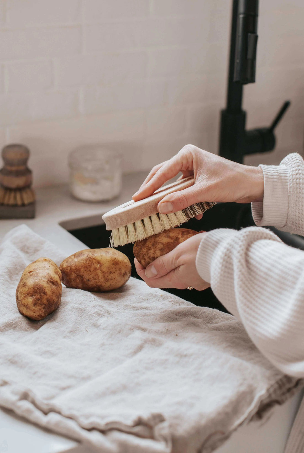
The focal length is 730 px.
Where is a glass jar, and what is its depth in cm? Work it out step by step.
Pixel: (94, 173)
Edges: (83, 146), (106, 199)
Span in pixels = sqrt((106 - 83)**2 + (199 - 146)**2) = 58 px
Real span ~ 11.5 cm
Depth = focal length * real span / span in pixels = 730 * 11.5 / 58 = 144.7 cm
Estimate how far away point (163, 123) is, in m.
1.642
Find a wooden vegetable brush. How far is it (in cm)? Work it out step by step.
Pixel: (148, 215)
Edges: (107, 228), (214, 202)
Span in pixels = sqrt((214 - 107)**2 + (228 - 202)**2) = 110 px
Real span ~ 15.4 cm
Depth = focal length * real span / span in pixels = 730 * 15.4 / 110 = 102.2 cm
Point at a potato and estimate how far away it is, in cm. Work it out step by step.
Pixel: (96, 269)
Edges: (61, 271), (130, 267)
Span in pixels = sqrt((130 - 61)**2 + (271 - 267)**2) = 69 px
Real span ~ 10.1 cm
Depth = focal length * real span / span in pixels = 730 * 10.1 / 69 = 106.9 cm
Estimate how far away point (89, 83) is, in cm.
150.6
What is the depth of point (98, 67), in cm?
150.3
